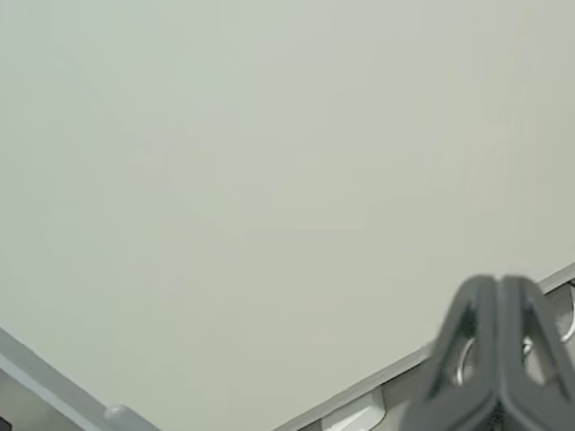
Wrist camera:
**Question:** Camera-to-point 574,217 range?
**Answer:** approximately 0.761m

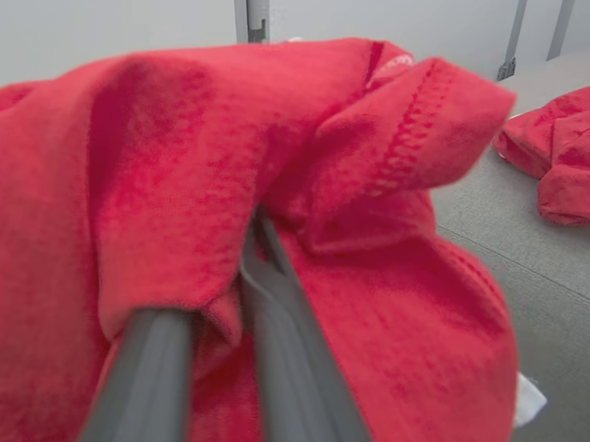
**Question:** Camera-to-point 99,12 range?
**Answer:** approximately 0.525m

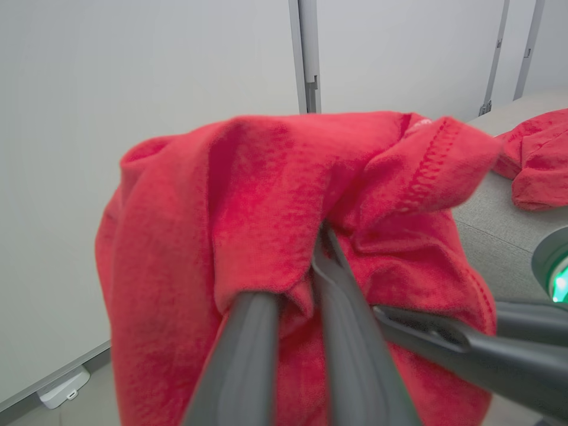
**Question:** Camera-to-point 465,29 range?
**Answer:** approximately 1.000m

